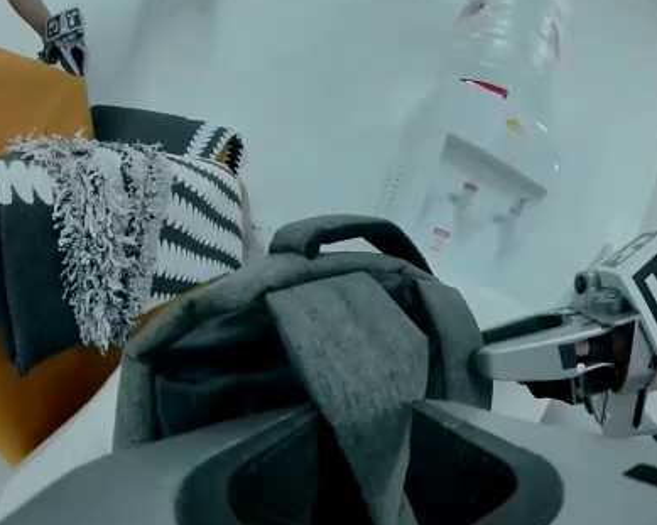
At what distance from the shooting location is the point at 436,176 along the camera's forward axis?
0.40 metres

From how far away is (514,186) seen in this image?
0.40 meters

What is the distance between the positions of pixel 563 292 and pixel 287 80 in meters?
1.28

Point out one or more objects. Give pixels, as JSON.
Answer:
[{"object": "grey shoulder strap", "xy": [357, 363]}, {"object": "water dispenser", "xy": [499, 127]}]

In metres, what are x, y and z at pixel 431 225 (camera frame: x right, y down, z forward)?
(0.190, -0.072, 0.448)

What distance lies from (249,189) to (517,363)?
2.491 feet

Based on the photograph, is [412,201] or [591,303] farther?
[412,201]

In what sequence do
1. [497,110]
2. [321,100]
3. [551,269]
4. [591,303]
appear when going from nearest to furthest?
[591,303]
[497,110]
[321,100]
[551,269]

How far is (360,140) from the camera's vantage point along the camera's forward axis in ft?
2.24

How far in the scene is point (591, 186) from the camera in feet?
2.16

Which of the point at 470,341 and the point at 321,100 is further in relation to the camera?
the point at 321,100

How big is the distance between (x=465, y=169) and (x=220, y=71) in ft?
2.36

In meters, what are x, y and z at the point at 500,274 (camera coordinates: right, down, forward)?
(0.363, 0.020, 0.464)

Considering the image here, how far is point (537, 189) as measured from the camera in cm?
39.1

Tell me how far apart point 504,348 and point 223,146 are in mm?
747

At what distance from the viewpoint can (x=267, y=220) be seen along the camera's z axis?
766 mm

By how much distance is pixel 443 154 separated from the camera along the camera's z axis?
1.272 feet

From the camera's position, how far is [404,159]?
692 mm
